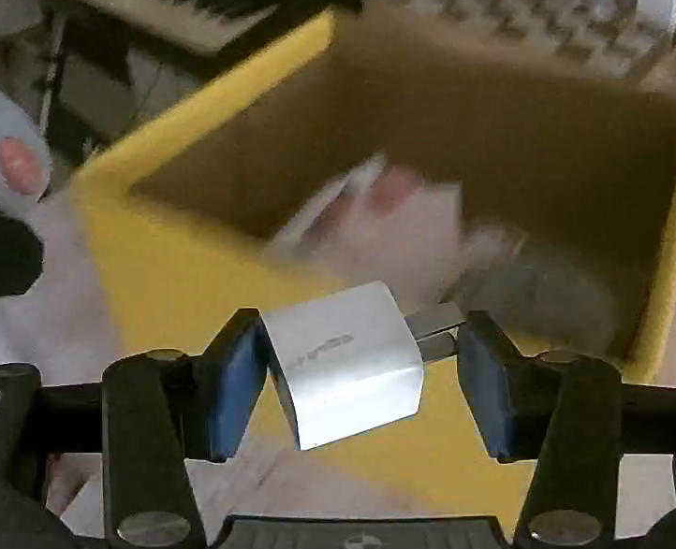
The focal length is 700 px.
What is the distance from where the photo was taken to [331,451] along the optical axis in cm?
30.3

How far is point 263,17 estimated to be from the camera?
0.670 metres

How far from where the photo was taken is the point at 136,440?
7.7cm

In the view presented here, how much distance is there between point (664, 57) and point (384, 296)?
51.3 centimetres

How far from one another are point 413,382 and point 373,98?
32.7cm

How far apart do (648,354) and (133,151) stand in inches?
8.92

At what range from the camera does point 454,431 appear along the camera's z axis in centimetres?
24.7

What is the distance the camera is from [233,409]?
0.357 ft

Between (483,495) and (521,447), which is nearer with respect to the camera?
(521,447)

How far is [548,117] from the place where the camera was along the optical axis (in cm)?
37.4

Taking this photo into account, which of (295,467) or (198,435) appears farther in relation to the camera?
(295,467)

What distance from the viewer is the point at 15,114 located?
0.163 meters

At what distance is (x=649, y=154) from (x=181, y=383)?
0.328 metres

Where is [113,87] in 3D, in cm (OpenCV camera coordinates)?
(-67.1, -53.9, 194.8)

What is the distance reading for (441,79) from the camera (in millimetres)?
398

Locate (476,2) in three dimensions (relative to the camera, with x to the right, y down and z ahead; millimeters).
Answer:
(131, -256, 618)

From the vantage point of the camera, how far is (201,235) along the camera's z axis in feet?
0.822

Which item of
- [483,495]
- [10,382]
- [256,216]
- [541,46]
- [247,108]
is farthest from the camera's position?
[541,46]

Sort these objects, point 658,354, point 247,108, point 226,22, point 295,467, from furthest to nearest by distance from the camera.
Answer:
point 226,22 > point 247,108 > point 295,467 > point 658,354

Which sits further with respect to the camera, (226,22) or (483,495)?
(226,22)

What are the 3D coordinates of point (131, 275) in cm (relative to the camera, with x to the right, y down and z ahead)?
(-9.0, 0.2, 29.7)

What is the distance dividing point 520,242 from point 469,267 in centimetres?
8.5
